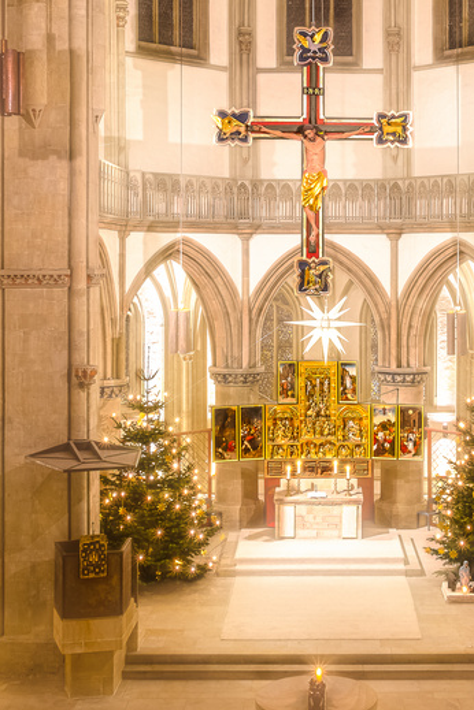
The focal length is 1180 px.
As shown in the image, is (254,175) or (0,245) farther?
(254,175)

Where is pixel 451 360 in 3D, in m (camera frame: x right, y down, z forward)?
(4.58, 0.12, 25.16)

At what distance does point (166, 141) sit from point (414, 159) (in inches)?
182

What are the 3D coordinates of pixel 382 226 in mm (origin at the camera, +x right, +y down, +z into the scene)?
(2675, -2360, 21473)

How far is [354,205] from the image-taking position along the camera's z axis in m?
21.7

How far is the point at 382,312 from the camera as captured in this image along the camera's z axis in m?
21.7

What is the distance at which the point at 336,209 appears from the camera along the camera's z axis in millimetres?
21779

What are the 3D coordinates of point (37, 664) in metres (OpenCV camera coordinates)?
(-2.26, 3.50, 14.13)

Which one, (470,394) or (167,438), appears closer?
(167,438)

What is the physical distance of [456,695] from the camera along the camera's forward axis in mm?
13430

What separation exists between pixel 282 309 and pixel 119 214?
23.3 ft

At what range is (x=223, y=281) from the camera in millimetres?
21588

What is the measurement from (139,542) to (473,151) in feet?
30.3

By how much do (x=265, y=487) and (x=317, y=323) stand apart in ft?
21.1

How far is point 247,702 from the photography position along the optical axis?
13.4m

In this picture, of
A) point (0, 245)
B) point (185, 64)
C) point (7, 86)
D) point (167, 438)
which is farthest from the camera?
point (185, 64)

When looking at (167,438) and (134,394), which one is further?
(134,394)

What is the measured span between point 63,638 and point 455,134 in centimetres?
1208

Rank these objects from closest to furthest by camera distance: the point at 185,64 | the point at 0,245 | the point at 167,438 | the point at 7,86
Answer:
the point at 7,86, the point at 0,245, the point at 167,438, the point at 185,64

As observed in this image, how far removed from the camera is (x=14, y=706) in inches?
523

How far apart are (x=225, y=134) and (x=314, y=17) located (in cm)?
808

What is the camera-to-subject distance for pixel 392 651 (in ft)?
47.4

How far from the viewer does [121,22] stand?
20.0 meters
